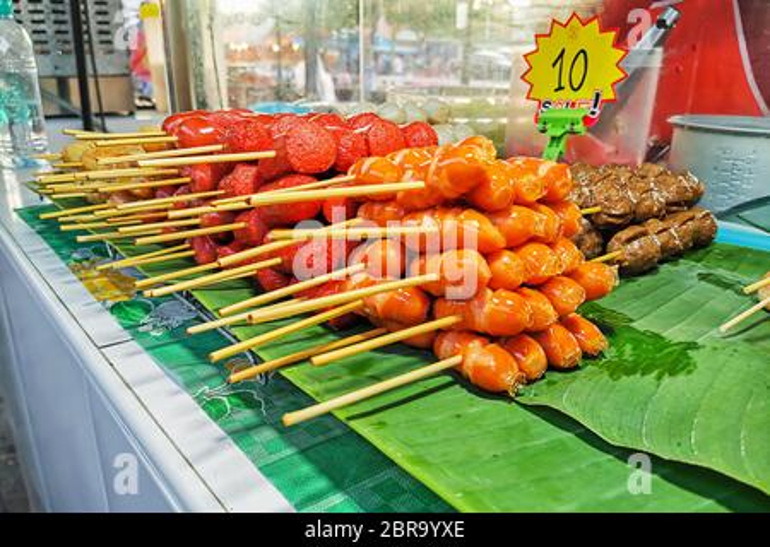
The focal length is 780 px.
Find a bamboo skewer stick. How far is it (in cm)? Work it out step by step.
Pixel: (337, 298)
Opposite edges: (248, 320), (437, 276)
Size in pixels = √((437 − 248)² + (320 − 276)²) = 194 px
True size ≈ 8.8 cm
Distance from the camera = focal length × true size ÷ size in pixels = 780 × 8.8 ÷ 194 = 35.4 cm
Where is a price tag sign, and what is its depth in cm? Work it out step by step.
Pixel: (575, 67)
Opposite edges: (539, 101), (615, 31)
Size in pixels = √((615 − 539)² + (101 − 31)²) = 103 px
True size ≈ 7.5 cm
Distance from the camera = focal length × true size ÷ size in pixels = 780 × 7.5 ÷ 103 = 56.8 cm
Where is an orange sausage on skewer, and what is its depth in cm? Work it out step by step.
Pixel: (481, 361)
Opposite edges: (438, 335), (519, 385)
Size in pixels = √((519 − 438)² + (385 − 335)²) = 95 px
True size ≈ 4.6 cm
Distance from the camera = focal length × true size ÷ size in pixels = 780 × 4.6 ÷ 95 = 37.8 cm
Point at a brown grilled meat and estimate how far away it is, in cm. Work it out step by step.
Pixel: (663, 238)
Opposite edges: (608, 252), (716, 221)
Size in pixels = √((716 − 608)² + (252 − 221)²) = 112 px
True size ≈ 8.1 cm
Distance from the camera = focal length × true size ÷ size in pixels = 780 × 8.1 ÷ 112 = 56.4 cm
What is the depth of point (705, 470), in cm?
33.9
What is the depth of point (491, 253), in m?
0.393
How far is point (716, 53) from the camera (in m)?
0.696
